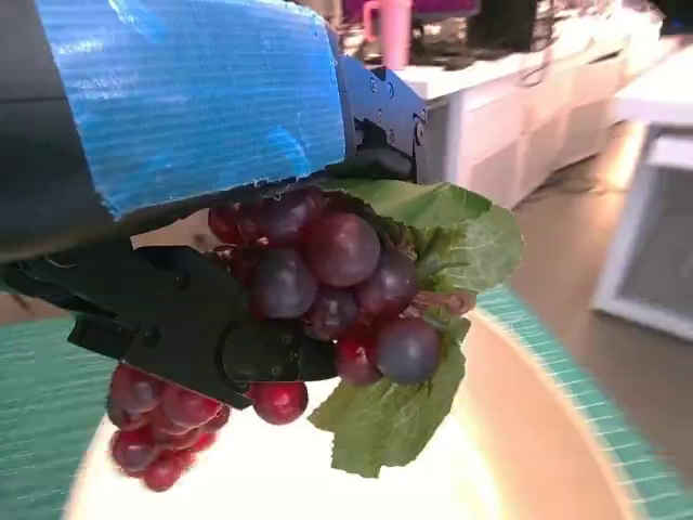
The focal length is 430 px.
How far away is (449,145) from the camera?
136.9cm

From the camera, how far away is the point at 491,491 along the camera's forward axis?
224 millimetres

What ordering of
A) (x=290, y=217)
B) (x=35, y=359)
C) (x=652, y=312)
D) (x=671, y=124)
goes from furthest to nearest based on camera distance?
(x=652, y=312) → (x=671, y=124) → (x=35, y=359) → (x=290, y=217)

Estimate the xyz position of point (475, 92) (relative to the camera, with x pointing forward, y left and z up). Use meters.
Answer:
(1.300, -0.402, 0.523)

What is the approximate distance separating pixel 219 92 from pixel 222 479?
235mm

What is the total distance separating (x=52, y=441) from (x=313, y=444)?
0.178 meters

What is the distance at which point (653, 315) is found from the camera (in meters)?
1.153

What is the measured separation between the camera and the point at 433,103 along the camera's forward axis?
1.342 meters

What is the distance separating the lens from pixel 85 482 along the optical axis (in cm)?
17.6

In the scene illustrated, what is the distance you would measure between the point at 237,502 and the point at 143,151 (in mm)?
226

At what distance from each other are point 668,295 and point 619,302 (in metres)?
0.114

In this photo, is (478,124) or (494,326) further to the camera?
(478,124)

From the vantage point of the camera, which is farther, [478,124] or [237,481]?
[478,124]

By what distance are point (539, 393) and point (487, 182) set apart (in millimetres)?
1449

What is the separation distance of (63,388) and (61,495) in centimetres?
10.1

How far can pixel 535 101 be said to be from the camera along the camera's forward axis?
1599 millimetres

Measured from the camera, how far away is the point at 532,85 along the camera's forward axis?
1544 millimetres

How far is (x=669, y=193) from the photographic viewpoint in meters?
1.018

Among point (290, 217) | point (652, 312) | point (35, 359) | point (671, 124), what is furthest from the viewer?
point (652, 312)

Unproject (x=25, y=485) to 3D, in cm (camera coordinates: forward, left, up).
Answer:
(25.4, 19.2, -13.4)

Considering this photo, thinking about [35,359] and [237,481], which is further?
[35,359]

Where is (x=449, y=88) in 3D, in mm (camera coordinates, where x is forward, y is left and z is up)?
(1237, -307, 510)

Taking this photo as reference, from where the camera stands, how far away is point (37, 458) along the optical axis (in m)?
0.270
